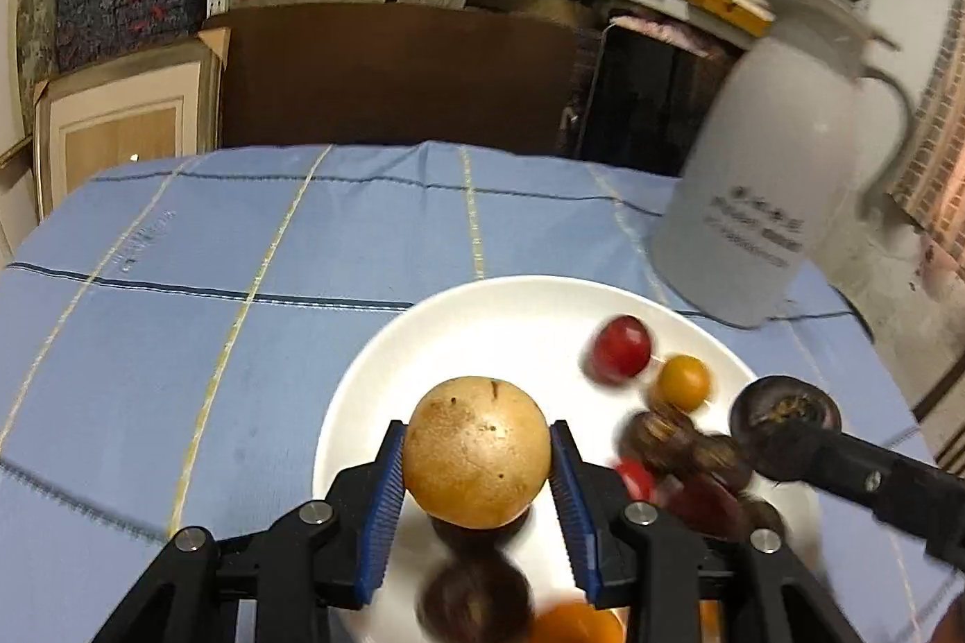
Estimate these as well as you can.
Can the hand, opened 9 cm, get around the tan round fruit at pixel (476,451)?
1. No
2. Yes
2.
When you look at this picture and think about how far things are from the camera, which would you say is nearer, the white plate at pixel (526,329) or the blue checked cloth at pixel (334,257)?
1. the white plate
2. the blue checked cloth
1.
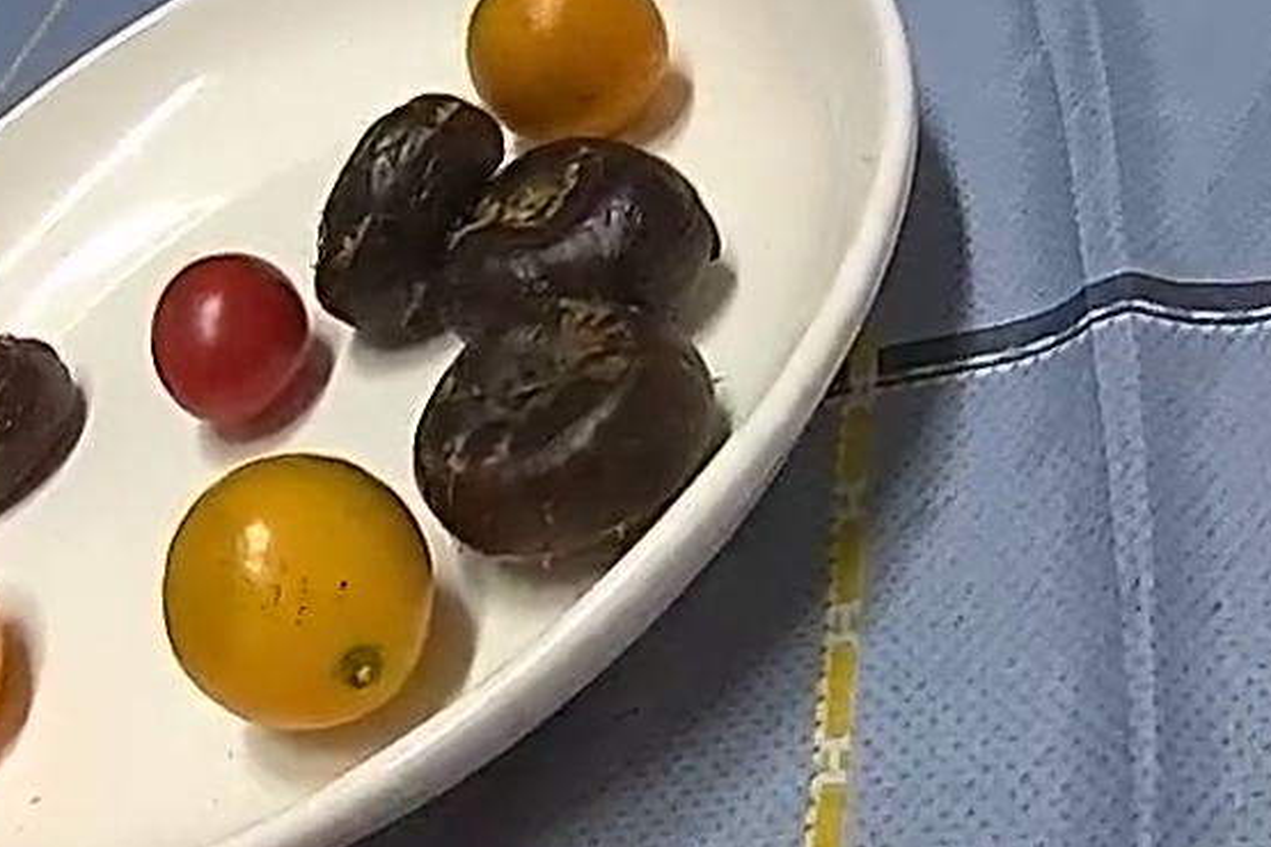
Can the hand, opened 7 cm, get around the red cherry tomato at pixel (232,323)?
1. No
2. Yes
2.
When you look at this picture and think about how far things are from the camera, which would you say is nearer, the red cherry tomato at pixel (232,323) or the white oval plate at pixel (207,127)?
1. the red cherry tomato
2. the white oval plate
1.
